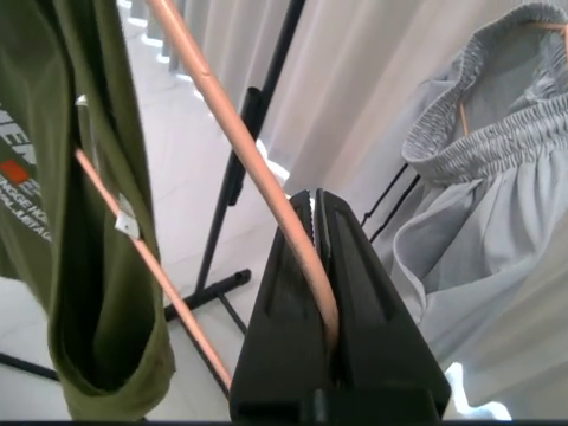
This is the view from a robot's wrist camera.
* **camera range to the spot at pixel (385, 49):** 45.0 inches.
* **nearest pick (the spot at pixel (150, 96), the spot at pixel (457, 407)):** The spot at pixel (457, 407).
* **front-most of the spot at pixel (510, 369), the spot at pixel (143, 34):** The spot at pixel (510, 369).
* **measured depth of the spot at pixel (192, 299):** 44.7 inches.
